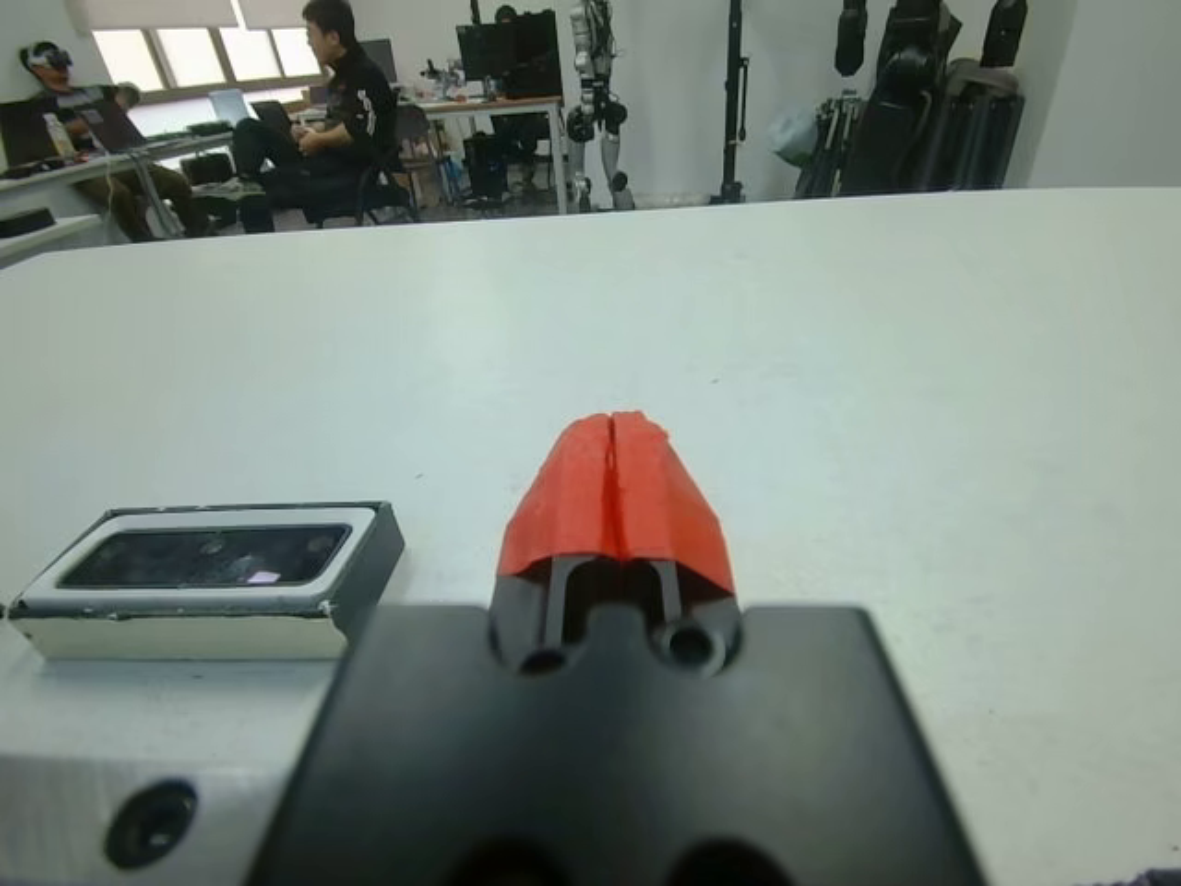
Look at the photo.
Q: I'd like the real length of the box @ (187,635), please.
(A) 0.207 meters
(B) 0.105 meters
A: (B) 0.105 meters
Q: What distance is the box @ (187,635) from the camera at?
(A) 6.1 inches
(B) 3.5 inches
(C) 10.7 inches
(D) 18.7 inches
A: (A) 6.1 inches
